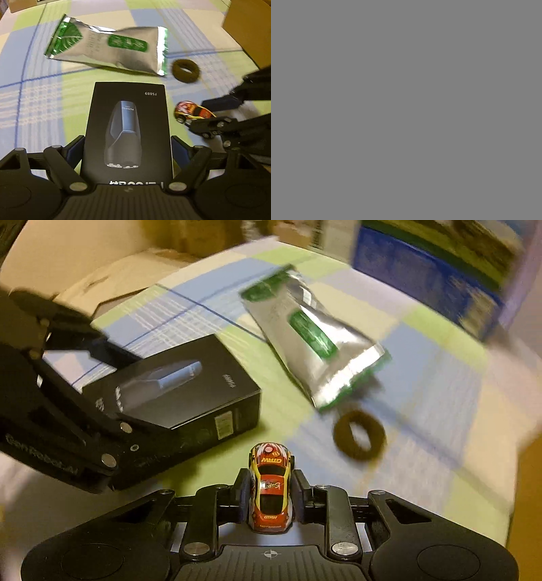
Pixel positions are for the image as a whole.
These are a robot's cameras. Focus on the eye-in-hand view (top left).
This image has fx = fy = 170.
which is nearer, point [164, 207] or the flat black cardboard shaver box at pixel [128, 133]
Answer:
Point [164, 207]
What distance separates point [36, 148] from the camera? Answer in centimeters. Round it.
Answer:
18 cm
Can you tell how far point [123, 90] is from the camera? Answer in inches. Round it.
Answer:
6 in
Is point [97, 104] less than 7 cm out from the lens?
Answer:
No
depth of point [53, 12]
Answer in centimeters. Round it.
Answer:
33 cm
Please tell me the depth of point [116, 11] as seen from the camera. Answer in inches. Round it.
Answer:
13 in
